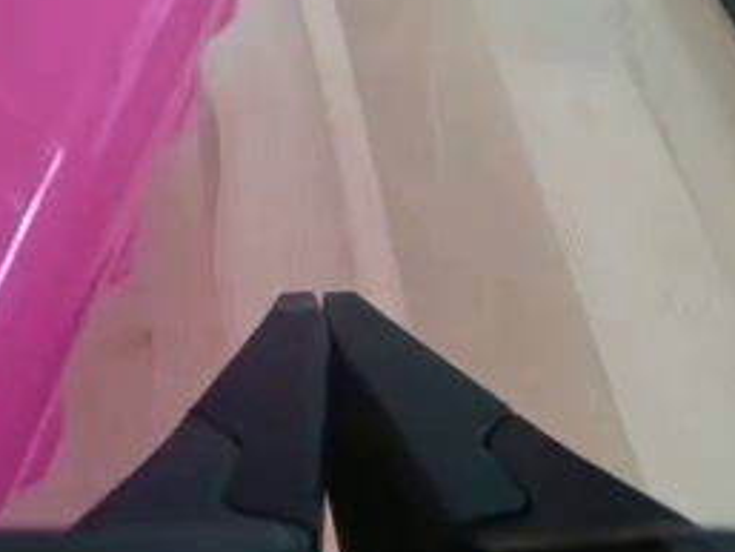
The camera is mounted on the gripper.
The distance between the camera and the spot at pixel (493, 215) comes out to twenty-six centimetres.
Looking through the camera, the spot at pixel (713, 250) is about twenty-seven centimetres away.
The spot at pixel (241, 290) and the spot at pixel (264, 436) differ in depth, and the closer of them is the spot at pixel (264, 436).
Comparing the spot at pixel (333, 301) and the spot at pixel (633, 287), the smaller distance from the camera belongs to the spot at pixel (333, 301).
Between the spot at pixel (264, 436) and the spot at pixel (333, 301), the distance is three centimetres.
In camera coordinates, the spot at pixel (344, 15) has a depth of twenty-nine centimetres.
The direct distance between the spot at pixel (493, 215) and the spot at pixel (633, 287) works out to four centimetres.
